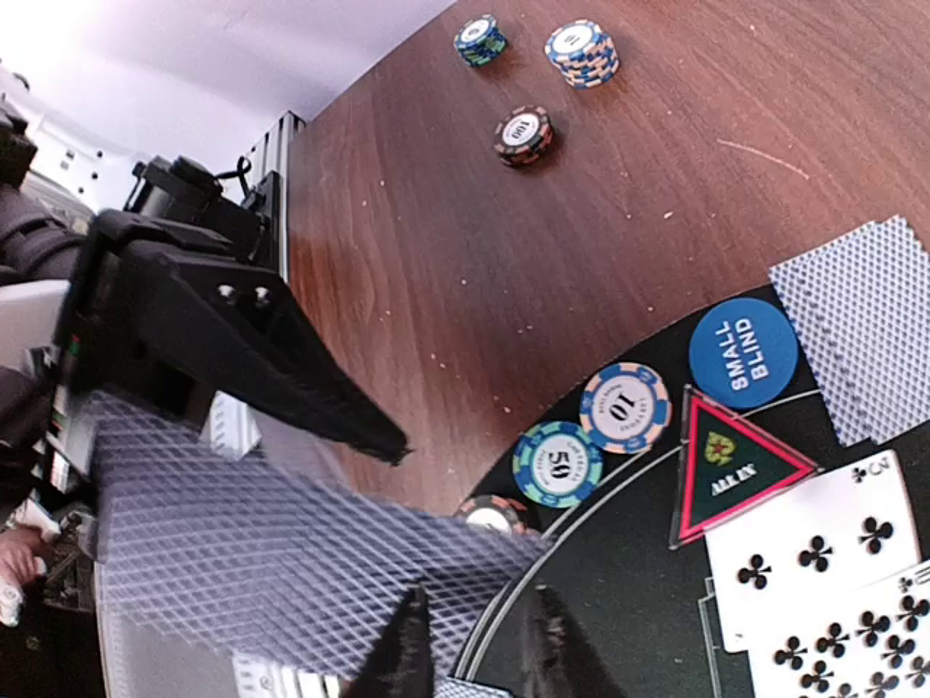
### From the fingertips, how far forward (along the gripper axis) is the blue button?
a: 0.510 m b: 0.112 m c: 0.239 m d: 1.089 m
b

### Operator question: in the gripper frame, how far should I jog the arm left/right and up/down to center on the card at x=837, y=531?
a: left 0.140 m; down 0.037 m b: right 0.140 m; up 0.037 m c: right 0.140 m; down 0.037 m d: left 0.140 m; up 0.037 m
c

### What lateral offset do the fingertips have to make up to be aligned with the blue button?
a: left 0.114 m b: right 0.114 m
b

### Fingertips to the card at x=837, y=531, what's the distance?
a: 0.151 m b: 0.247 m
a

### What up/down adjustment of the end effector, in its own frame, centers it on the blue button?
Up 0.012 m

